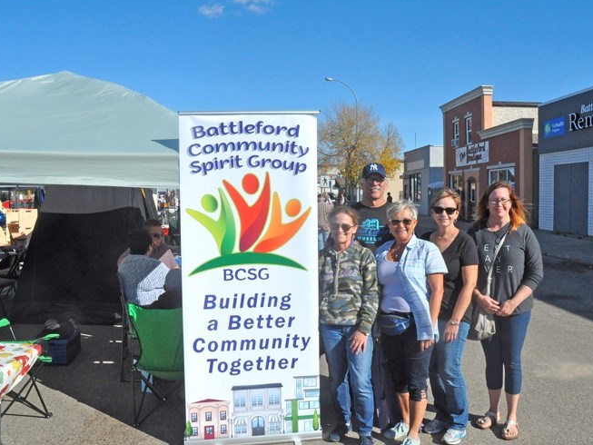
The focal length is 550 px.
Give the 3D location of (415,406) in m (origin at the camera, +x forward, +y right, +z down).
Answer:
(3.52, 0.76, 1.18)

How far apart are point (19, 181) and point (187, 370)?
199 centimetres

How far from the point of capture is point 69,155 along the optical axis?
4.35 meters

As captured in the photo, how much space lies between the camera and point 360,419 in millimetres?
3578

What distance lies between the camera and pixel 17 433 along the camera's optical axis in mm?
3908

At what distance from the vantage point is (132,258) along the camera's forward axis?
4.84m

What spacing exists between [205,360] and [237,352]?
21 cm

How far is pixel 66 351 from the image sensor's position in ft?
17.6

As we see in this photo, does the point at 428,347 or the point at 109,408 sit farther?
the point at 109,408

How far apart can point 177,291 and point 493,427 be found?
2.71 m

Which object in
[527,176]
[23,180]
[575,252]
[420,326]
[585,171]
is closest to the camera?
[420,326]

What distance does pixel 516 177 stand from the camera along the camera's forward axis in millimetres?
24210

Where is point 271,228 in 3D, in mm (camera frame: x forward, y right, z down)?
(3598, -159, 39)

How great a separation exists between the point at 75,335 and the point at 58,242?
210cm

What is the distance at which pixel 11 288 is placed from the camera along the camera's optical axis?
26.4 ft

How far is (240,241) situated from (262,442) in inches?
53.3

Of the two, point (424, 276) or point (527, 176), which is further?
point (527, 176)

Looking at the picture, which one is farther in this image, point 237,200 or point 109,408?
point 109,408

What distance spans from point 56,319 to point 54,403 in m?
2.32

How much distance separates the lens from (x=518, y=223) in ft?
12.0

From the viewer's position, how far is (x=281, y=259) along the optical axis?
3612 mm

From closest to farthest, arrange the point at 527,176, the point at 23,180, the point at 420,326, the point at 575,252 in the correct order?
the point at 420,326, the point at 23,180, the point at 575,252, the point at 527,176

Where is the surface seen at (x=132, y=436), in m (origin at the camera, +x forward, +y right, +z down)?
(3.85, -1.14, 1.48)
